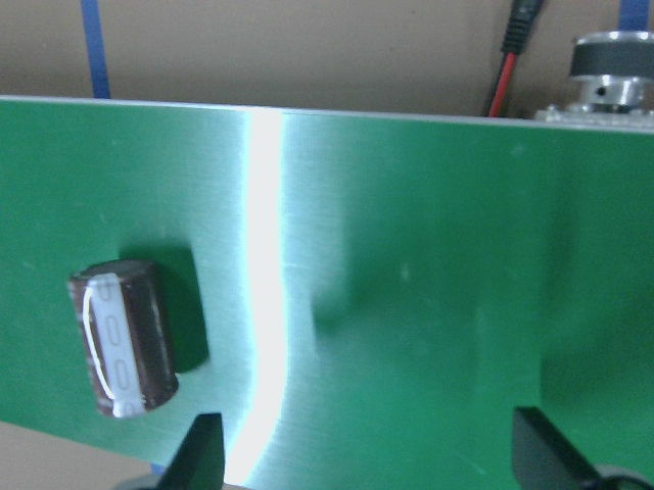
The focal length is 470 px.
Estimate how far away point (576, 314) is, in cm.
14.8
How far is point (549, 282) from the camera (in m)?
0.147
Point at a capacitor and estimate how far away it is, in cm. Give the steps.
Pixel: (114, 295)
Edge pixels: (108, 263), (144, 411)
Apparent span = √((144 − 108)² + (411 − 263)²) = 152 px
Actual span ≈ 5.8 cm
Depth = focal length × actual span ÷ apparent span = 470 × 5.8 ÷ 152 = 17.9 cm
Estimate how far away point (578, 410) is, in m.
0.155
